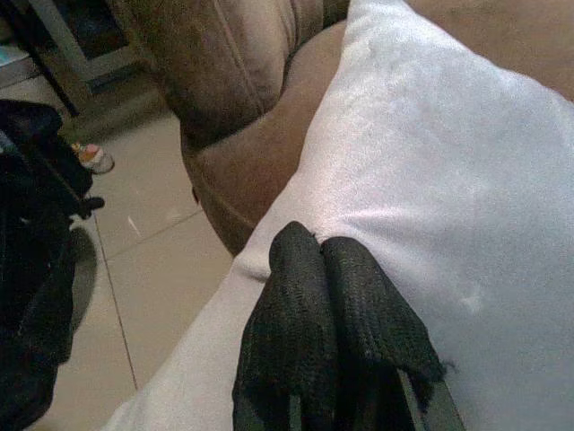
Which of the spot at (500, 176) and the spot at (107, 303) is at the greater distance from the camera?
The spot at (107, 303)

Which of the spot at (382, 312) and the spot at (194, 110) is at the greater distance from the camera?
The spot at (194, 110)

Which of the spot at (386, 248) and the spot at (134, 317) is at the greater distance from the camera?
The spot at (134, 317)

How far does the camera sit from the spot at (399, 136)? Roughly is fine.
Roughly 5 in

